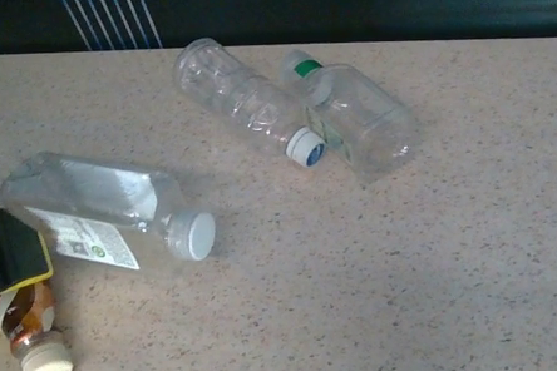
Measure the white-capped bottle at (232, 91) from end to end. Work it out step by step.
Real size ≈ 16.4 cm
Opposite edges: (181, 55), (321, 154)
Apparent size = √((321 − 181)² + (154 − 55)²) = 171 px
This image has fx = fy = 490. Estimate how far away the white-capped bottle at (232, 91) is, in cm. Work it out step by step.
Distance = focal length × real size / apparent size = 490 × 16.4 / 171 = 47.0 cm
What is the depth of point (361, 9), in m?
0.54
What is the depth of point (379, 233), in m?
0.40
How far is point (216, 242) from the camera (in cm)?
42.2
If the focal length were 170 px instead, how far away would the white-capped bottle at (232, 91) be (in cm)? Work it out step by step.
Distance = focal length × real size / apparent size = 170 × 16.4 / 171 = 16.3 cm
